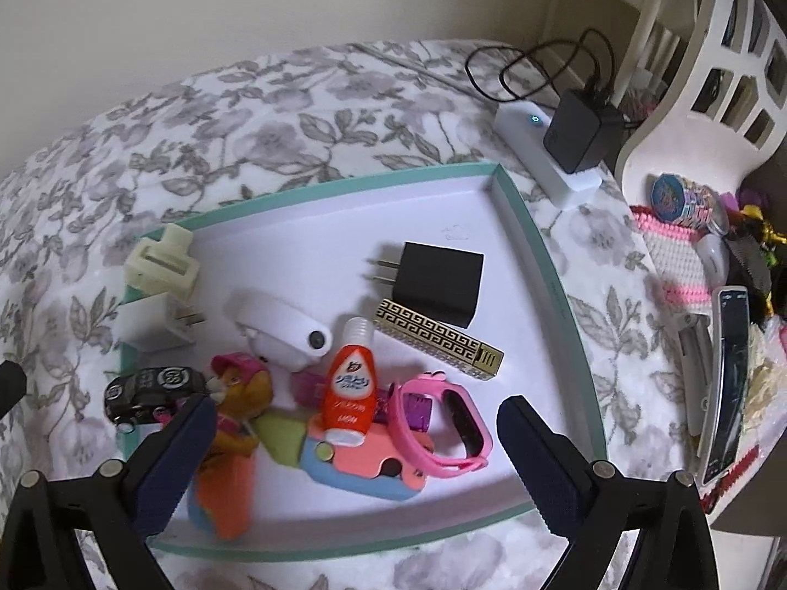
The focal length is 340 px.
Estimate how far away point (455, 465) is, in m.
0.15
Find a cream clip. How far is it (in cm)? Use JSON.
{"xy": [162, 262], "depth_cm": 21.3}
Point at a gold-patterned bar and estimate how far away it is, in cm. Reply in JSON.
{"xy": [438, 339], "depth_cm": 18.9}
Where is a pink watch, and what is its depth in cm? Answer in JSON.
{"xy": [444, 421], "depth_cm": 19.0}
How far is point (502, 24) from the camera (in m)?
0.36
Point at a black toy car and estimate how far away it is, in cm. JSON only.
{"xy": [150, 386], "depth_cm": 16.6}
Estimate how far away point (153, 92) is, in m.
0.38
